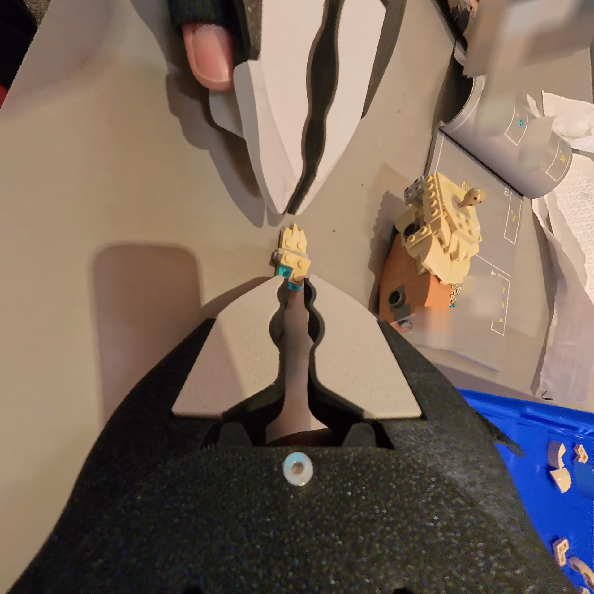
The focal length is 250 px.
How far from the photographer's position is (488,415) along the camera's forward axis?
206 millimetres

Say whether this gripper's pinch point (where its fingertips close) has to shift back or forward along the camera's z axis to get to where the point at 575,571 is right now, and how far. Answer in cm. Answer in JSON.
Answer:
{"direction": "forward", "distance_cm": 8.1}

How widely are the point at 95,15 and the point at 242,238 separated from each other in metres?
0.141

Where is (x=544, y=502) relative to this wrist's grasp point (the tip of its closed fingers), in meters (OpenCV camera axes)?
(0.219, 0.192, 0.077)

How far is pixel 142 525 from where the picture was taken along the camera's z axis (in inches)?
1.66

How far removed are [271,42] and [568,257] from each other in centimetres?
33.1

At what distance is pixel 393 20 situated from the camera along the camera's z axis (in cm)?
11.3

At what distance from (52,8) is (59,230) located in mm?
117

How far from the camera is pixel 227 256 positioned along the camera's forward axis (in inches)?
5.81

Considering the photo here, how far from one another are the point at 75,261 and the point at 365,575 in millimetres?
155

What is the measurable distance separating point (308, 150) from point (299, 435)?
0.516 feet

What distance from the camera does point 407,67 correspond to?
226 millimetres

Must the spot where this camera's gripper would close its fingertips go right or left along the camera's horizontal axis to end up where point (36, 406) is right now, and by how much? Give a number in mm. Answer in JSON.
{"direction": "left", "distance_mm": 114}

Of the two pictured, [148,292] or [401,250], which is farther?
[401,250]

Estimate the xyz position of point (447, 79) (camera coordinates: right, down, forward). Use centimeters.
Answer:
(14.8, -21.4, 24.5)

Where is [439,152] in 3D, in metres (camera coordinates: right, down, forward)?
(0.126, -0.127, 0.221)

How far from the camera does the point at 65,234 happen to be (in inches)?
4.72

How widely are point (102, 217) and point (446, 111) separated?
0.983 feet

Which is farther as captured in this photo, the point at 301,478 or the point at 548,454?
the point at 548,454

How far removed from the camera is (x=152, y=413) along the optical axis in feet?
0.206

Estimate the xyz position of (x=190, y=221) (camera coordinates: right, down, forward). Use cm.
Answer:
(-6.1, -4.3, 14.2)

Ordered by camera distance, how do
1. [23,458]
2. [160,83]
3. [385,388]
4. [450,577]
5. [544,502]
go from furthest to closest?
[544,502] > [160,83] > [23,458] > [385,388] > [450,577]

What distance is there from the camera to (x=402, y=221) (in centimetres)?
18.9

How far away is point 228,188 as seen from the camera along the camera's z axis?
152 mm

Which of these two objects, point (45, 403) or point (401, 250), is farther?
point (401, 250)

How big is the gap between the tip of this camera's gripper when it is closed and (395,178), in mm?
134

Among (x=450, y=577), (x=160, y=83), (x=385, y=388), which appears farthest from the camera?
(x=160, y=83)
